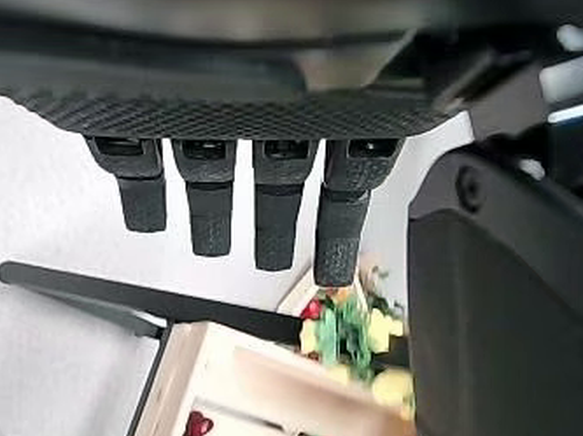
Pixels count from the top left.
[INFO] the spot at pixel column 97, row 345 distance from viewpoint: 818 millimeters
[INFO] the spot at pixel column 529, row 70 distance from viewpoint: 59 millimeters
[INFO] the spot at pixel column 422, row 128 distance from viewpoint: 83 millimeters
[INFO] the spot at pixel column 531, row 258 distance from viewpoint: 60 millimeters
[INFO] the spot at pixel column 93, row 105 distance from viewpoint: 79 millimeters
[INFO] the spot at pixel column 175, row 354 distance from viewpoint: 434 millimeters
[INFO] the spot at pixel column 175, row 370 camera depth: 426 millimeters
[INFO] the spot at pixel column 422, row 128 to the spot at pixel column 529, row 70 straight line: 24 millimeters
